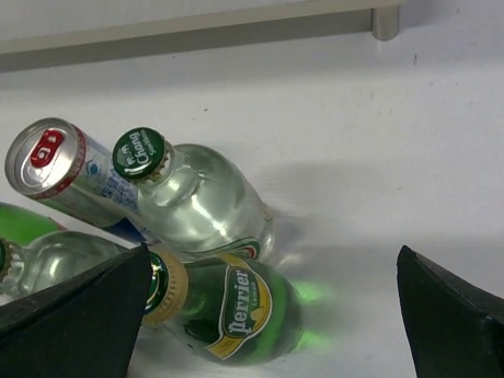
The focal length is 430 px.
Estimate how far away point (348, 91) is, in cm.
38.1
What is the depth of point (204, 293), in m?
0.190
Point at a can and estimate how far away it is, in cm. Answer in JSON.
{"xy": [57, 165], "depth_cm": 25.6}
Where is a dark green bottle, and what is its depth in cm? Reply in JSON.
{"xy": [228, 307], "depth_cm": 20.3}
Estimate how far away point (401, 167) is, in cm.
34.8
